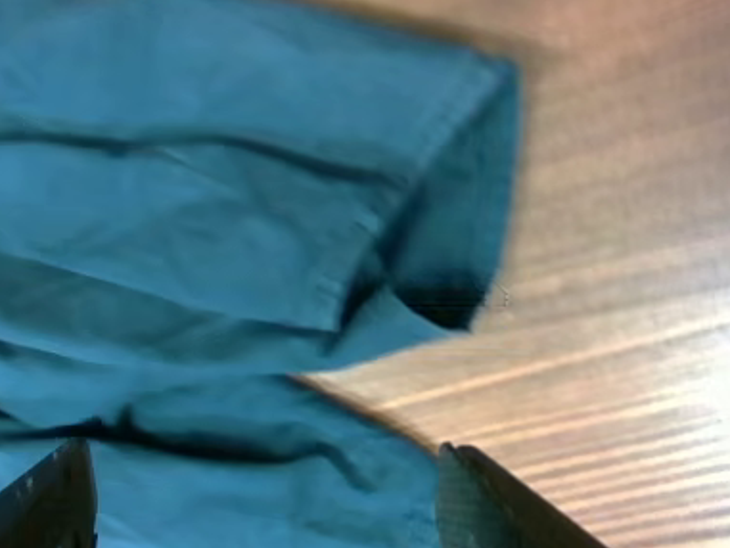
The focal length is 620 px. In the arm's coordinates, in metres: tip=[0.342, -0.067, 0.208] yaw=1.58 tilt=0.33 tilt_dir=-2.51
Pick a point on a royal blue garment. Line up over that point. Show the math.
Royal blue garment: at (75, 200)
Going straight down, the gripper lands at: (367, 250)
Error right in the picture: about -0.151 m
Error up in the picture: about 0.020 m
Picture right, in the arm's axes = (cos(yaw), sin(yaw)) = (cos(1.58), sin(1.58)) = (-0.009, 1.000)
Picture up, in the arm's axes = (-sin(yaw), cos(yaw)) = (-1.000, -0.009)
Move = error right * picture right + error up * picture up = -0.151 * (-0.009, 1.000) + 0.020 * (-1.000, -0.009) = (-0.019, -0.151) m
New position = tip + move = (0.342, -0.067) + (-0.019, -0.151) = (0.323, -0.218) m
Distance to move = sqrt((-0.019)^2 + (-0.151)^2) = 0.152 m
Lined up before moving (within 0.02 m)? 0.152 >= 0.02, so no
